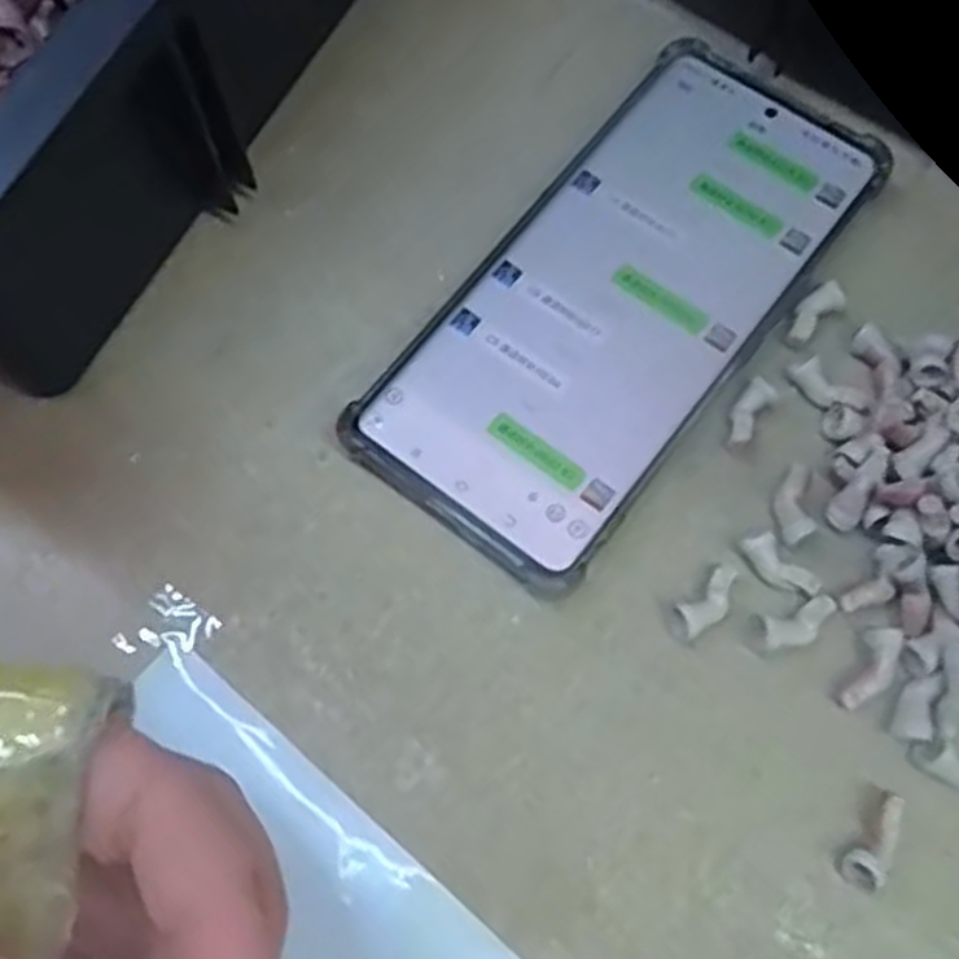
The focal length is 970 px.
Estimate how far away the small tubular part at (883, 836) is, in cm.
23.2
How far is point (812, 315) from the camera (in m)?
0.28
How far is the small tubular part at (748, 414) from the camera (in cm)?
27.1
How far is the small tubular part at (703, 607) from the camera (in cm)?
25.2
